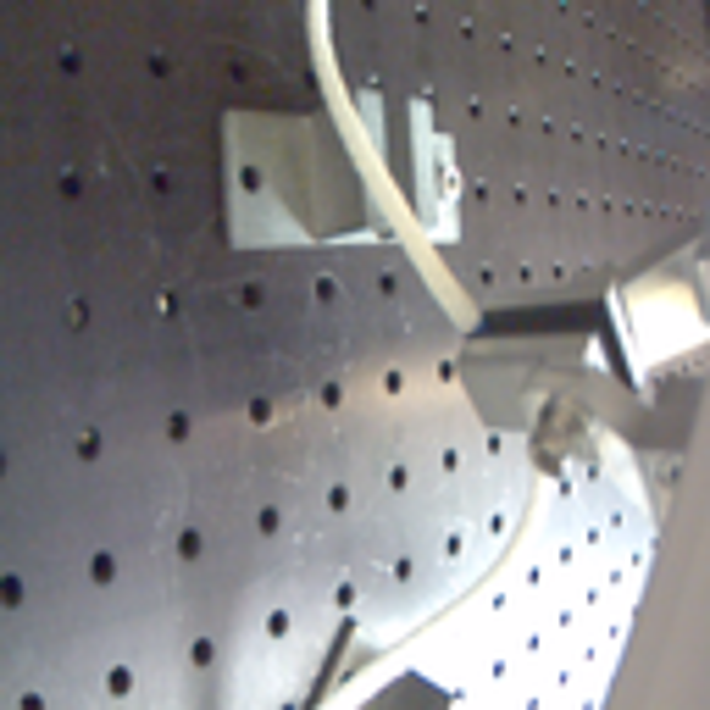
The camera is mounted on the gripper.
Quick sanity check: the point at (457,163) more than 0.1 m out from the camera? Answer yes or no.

Yes.

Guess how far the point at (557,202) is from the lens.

0.246 m.

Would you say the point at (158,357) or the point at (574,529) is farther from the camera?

The point at (574,529).

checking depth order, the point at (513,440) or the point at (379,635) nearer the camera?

The point at (379,635).

